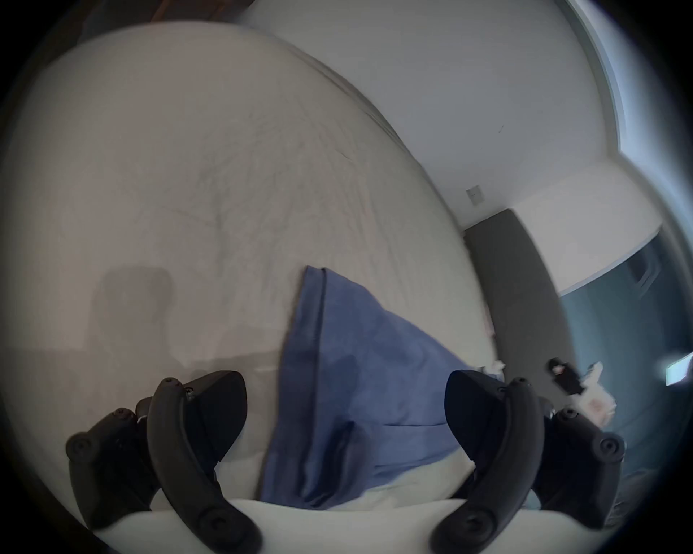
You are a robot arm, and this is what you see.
[request] What is the distance between the point at <446, 289> and the point at <326, 138>, measured point to point, in centimetres? Return JSON.
[reply] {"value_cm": 39.5}
[request] How far is the point at <460, 268> from me, looking through this camera, in centimetres? Return JSON.
[reply] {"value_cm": 71.9}
[request] I want to know how far the point at <421, 416> is from the camera. Report lengths in centimetres. Return JSON.
[reply] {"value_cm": 18.5}
